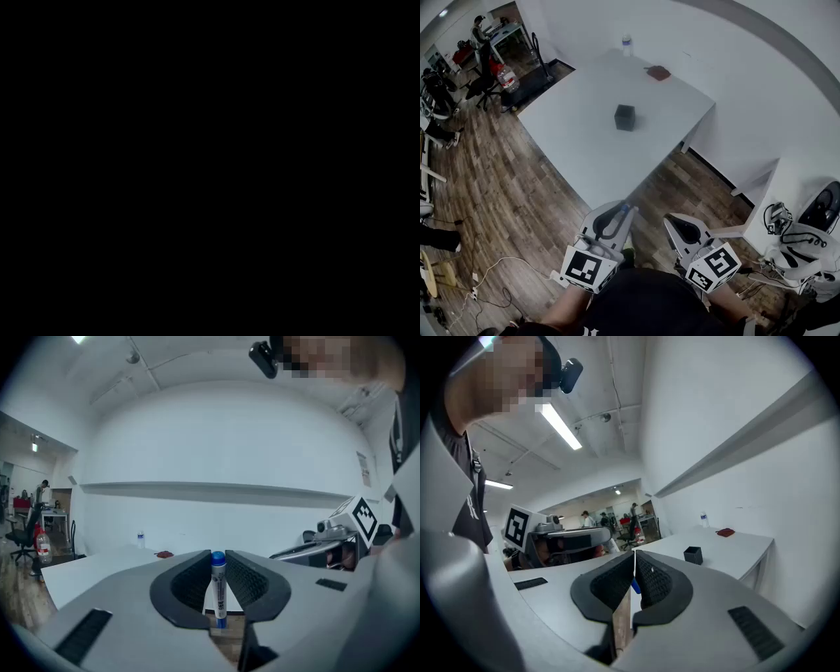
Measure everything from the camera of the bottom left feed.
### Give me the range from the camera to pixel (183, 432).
80.2 centimetres from the camera.

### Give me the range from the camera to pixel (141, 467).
89.3 centimetres from the camera.

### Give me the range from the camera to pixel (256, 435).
68.3 centimetres from the camera.

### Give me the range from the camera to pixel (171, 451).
83.5 centimetres from the camera.

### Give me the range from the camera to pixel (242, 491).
90.4 centimetres from the camera.

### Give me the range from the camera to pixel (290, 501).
83.8 centimetres from the camera.

